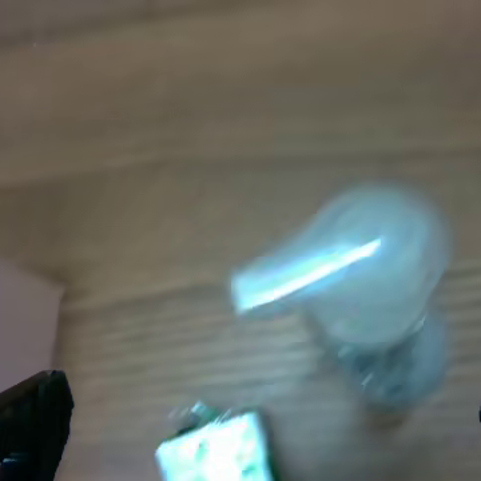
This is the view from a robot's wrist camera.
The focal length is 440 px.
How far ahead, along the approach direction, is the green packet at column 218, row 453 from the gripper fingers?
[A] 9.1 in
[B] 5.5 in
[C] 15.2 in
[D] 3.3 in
D
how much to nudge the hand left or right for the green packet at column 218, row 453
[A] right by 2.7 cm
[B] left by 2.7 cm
B
